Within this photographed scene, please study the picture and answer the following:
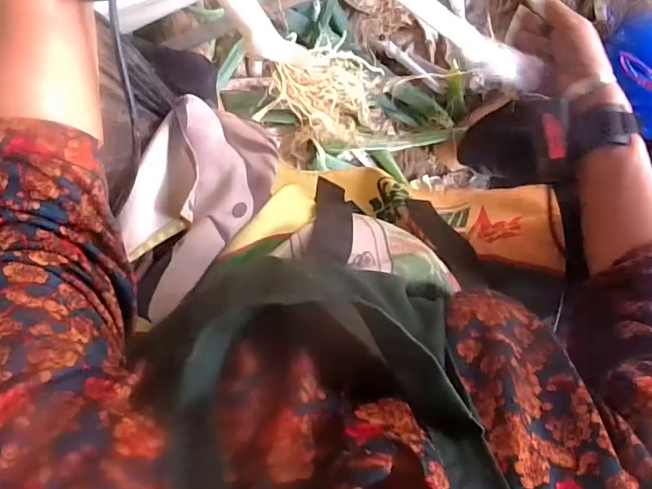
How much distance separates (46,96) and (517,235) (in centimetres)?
40.5

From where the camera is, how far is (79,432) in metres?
0.16

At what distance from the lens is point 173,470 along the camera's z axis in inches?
6.97

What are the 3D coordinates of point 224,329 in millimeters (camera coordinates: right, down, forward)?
(-46, 40, 221)

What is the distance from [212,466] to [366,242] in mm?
244

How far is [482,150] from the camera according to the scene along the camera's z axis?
2.265 feet

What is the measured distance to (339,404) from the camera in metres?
0.23

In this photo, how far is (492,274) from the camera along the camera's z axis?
0.42 metres

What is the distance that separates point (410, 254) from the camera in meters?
0.38

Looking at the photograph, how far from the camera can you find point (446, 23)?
13.86 inches

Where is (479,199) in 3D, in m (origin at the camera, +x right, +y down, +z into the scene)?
(0.172, -0.047, 0.529)

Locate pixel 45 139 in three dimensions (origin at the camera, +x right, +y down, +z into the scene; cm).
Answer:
(-15.0, -5.3, 22.7)

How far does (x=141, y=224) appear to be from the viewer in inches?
12.85

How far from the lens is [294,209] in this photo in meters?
0.40
